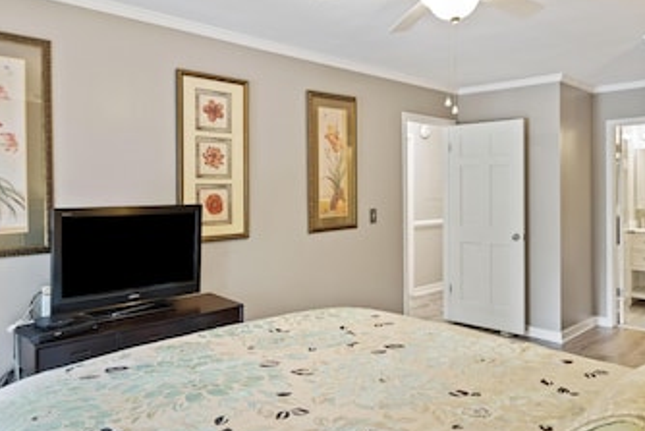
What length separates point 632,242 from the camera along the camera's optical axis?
6.43 meters

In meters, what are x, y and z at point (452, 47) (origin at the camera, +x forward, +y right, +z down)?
(3.95, 0.97, -1.25)

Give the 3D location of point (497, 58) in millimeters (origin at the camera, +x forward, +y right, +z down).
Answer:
(4289, 1413, -1267)

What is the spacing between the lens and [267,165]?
3.90m

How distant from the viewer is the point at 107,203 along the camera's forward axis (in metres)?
3.13

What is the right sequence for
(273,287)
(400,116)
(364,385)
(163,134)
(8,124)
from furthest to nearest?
(400,116) → (273,287) → (163,134) → (8,124) → (364,385)

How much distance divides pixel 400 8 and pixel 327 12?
43cm

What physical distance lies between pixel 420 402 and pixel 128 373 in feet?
3.04

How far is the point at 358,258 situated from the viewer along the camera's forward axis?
4.57 m

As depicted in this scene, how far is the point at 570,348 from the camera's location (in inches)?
192

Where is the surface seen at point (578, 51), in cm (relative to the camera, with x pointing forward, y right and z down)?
(398, 193, -124)

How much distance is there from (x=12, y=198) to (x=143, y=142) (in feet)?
2.52

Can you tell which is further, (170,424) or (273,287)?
(273,287)

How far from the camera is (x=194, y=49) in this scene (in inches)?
137

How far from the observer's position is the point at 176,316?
2.97 metres

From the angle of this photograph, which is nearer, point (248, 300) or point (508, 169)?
point (248, 300)

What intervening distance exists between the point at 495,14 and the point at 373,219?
2.03 metres

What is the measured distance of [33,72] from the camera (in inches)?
111

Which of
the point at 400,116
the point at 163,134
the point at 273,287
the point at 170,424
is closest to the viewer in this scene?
the point at 170,424

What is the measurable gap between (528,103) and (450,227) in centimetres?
144

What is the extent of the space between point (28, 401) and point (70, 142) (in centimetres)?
174

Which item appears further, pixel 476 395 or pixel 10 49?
pixel 10 49

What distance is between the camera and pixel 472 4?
85.6 inches
